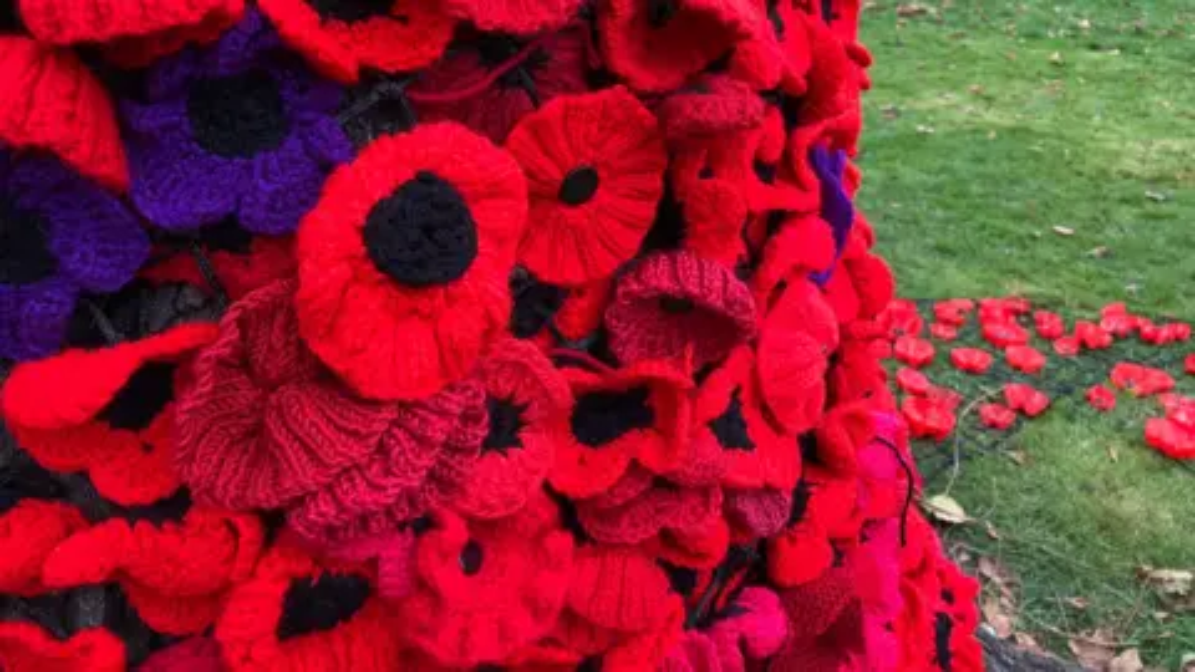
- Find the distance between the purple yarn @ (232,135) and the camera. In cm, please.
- 60.8 cm
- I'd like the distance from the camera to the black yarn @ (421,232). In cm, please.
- 60.6 cm
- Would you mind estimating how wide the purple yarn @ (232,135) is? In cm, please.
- 7.3 cm
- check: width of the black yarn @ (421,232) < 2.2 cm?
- nope
